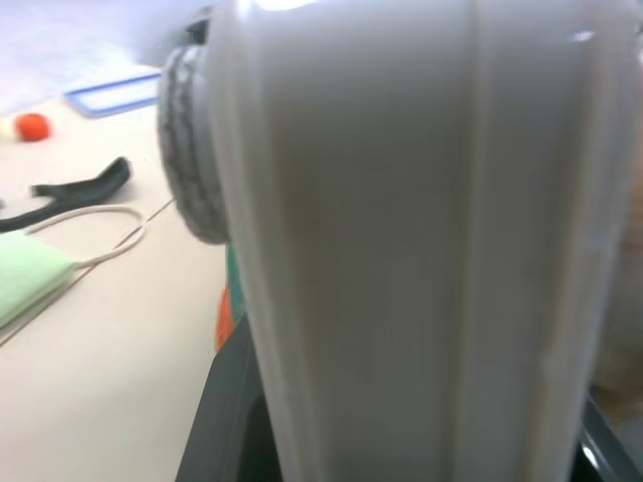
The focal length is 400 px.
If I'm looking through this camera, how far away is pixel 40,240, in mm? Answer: Close to 411 mm.
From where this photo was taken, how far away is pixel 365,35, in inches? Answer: 1.9 in from the camera.
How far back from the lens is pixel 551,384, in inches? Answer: Looks like 2.4 in.
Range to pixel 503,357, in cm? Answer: Estimated at 6.1 cm.
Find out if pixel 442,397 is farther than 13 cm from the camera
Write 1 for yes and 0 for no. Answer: 0
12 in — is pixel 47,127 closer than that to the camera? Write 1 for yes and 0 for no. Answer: 0
